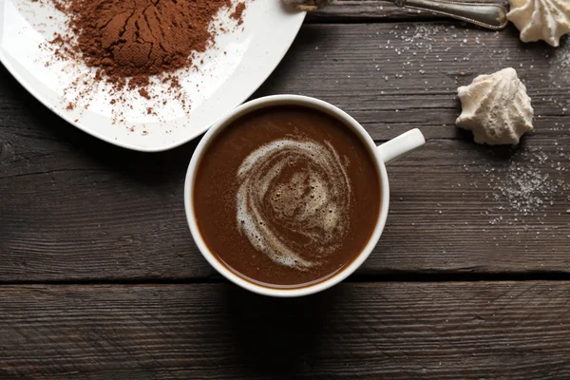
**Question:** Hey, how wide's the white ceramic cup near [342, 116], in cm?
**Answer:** 8.6cm

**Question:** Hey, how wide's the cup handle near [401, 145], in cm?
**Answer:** 0.9cm

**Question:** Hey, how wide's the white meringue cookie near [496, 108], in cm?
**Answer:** 3.7cm

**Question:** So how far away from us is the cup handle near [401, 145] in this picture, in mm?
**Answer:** 371mm

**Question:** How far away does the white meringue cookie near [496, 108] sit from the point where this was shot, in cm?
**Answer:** 40.9cm

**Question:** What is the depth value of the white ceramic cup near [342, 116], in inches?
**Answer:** 14.5in

